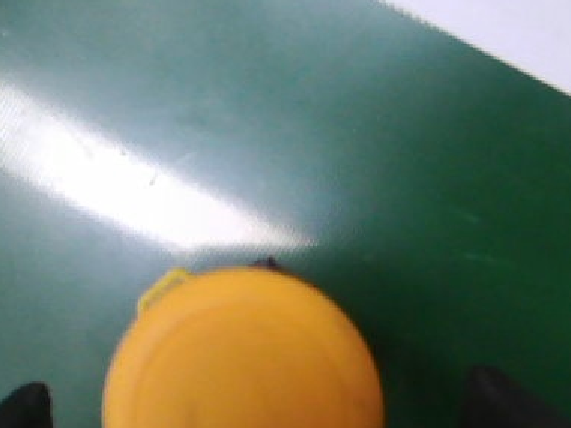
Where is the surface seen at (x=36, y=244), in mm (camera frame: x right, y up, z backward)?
(-59, -7, -173)

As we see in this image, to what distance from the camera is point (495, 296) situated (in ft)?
0.572

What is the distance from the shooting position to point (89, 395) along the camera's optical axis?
170 millimetres

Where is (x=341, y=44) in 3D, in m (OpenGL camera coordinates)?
(0.013, 0.040, -0.178)

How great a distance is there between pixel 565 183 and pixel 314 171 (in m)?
0.058

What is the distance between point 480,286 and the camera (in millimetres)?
174

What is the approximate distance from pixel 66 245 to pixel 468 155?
0.097 meters

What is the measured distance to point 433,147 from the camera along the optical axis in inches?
6.96

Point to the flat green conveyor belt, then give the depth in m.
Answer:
[483, 218], 0.176 m

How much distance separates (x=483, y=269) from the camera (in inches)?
6.88

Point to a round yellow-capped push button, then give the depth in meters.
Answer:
(244, 412), 0.108 meters

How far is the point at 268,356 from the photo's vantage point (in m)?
0.110

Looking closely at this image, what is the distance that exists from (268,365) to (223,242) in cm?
6.7

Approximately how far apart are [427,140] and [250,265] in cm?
5.1

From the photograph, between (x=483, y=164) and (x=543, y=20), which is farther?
(x=543, y=20)

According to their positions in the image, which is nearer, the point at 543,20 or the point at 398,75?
the point at 398,75

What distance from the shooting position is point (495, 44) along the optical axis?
252 mm

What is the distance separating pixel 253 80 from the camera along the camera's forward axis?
177 mm
